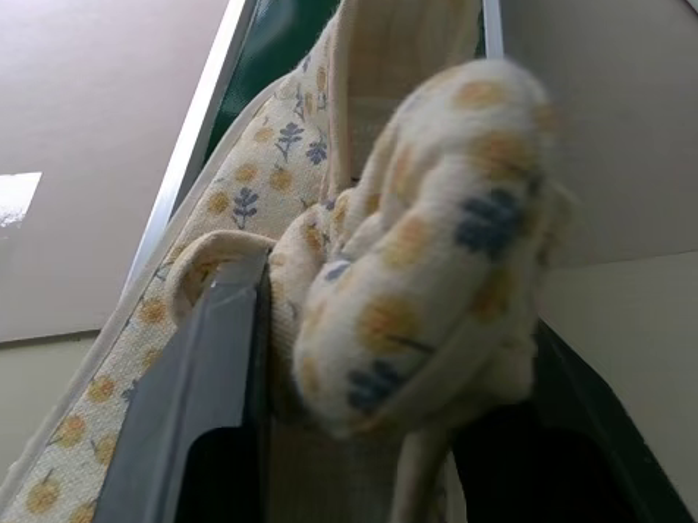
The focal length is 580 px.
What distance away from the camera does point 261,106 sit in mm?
131

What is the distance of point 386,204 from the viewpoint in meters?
0.064

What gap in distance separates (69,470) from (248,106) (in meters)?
0.088

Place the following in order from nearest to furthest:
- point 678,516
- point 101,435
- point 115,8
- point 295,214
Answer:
point 678,516, point 101,435, point 295,214, point 115,8

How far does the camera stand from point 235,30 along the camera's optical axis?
16.9 cm

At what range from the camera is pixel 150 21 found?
280 millimetres

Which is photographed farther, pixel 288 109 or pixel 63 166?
pixel 63 166

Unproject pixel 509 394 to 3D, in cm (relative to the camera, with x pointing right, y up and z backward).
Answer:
(1.8, -1.5, -6.9)

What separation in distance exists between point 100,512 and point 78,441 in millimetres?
47

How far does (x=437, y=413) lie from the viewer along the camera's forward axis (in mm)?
66

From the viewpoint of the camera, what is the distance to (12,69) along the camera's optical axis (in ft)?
0.865

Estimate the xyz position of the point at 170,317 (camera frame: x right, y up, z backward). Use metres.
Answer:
(-0.032, -0.010, -0.103)

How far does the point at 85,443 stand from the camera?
99 millimetres

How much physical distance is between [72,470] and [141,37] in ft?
0.776

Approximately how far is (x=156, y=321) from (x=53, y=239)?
0.134 m

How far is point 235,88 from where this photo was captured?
148 mm

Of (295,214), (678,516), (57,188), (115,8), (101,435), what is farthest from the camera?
(115,8)

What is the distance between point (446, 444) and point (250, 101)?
0.099m

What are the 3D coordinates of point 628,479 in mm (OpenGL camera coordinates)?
(30, -23, -64)

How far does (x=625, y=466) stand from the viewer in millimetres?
65

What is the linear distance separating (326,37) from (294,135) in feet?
0.076

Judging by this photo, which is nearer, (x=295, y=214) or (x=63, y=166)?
(x=295, y=214)
